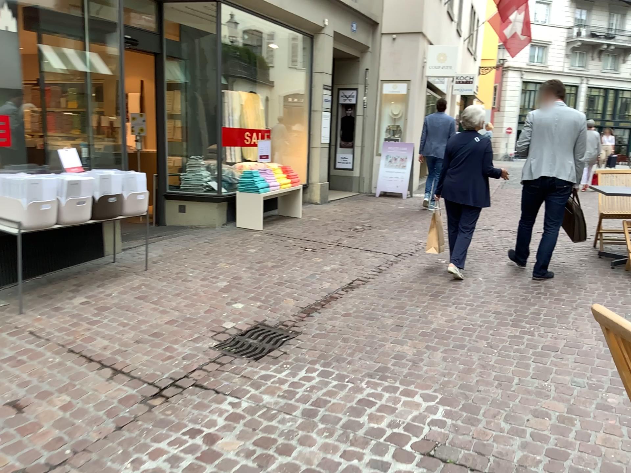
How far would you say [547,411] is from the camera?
2588mm

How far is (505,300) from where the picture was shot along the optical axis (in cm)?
428

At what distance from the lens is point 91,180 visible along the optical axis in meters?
4.36

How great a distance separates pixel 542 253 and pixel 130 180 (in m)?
3.81

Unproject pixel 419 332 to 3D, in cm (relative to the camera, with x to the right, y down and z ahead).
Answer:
(76, 67, 367)

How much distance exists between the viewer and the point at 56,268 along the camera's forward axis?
190 inches

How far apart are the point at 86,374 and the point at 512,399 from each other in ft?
7.98

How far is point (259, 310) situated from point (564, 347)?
2.20 m

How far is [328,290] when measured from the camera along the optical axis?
4.66m

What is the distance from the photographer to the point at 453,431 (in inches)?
96.7

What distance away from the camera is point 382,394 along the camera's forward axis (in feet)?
9.28

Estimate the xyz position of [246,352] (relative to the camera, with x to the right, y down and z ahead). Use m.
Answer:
(-0.42, 0.76, 3.46)

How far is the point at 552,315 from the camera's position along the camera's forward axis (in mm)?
3916

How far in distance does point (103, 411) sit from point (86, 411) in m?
0.09

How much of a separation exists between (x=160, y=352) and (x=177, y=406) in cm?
72

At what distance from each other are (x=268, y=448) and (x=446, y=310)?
2.16 m

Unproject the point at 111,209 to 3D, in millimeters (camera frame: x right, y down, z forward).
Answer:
(-1749, -240, 4602)

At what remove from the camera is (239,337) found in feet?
12.1
